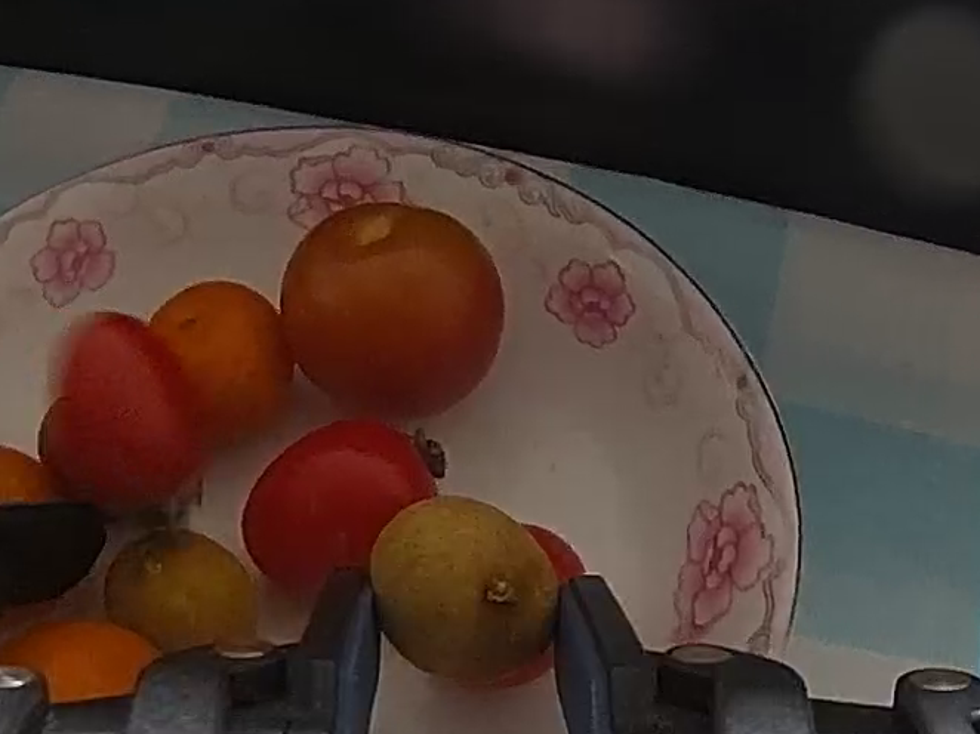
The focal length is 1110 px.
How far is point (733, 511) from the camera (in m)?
0.185
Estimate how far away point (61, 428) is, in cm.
17.5
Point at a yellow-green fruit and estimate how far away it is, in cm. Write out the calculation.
Pixel: (462, 588)
Endpoints: (433, 675), (497, 507)
Apparent size = √((497 − 433)² + (675 − 507)²) = 180 px
Physical size ≈ 2.3 cm
Depth = focal length × physical size ÷ apparent size = 1110 × 2.3 ÷ 180 = 14.2 cm
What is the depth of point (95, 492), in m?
0.178
